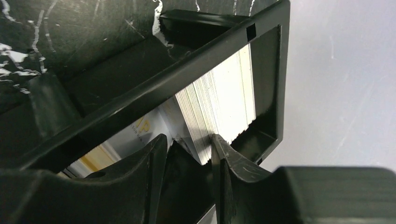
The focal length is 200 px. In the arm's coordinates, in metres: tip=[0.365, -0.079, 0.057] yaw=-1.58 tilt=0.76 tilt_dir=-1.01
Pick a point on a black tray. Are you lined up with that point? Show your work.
Black tray: pixel (196, 70)
Where the gripper would land if lowered straight down: (187, 137)
Error right in the picture ≈ -0.018 m (as if seen from straight overhead; perspective puts the point's pixel right of the landing spot)
Error up in the picture ≈ 0.061 m
Picture right, in the arm's axes = (cos(yaw), sin(yaw)) = (cos(-1.58), sin(-1.58)) = (-0.009, -1.000)
Picture up, in the arm's axes = (-sin(yaw), cos(yaw)) = (1.000, -0.009)
Move = error right × picture right + error up × picture up = -0.018 × (-0.009, -1.000) + 0.061 × (1.000, -0.009) = (0.061, 0.017) m
Goal = tip + move = (0.365, -0.079) + (0.061, 0.017) = (0.426, -0.062) m
Distance to move = √(0.061² + 0.017²) = 0.063 m
Lined up (within 0.02 m)? 0.063 ≥ 0.02, so no
